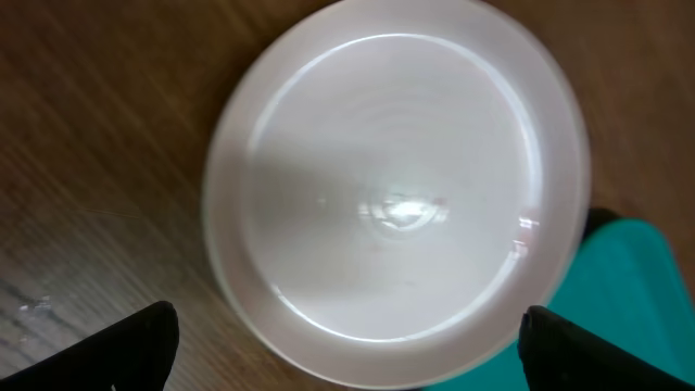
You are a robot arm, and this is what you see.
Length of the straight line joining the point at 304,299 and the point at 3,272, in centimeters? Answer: 12.5 centimeters.
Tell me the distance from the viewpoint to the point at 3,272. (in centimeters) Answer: 14.2 centimeters.
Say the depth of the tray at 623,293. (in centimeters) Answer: 25.4 centimeters.
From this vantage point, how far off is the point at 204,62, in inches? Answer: 6.1 inches.
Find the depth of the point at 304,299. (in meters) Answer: 0.176 meters.
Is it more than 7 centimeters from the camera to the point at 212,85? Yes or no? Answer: Yes.
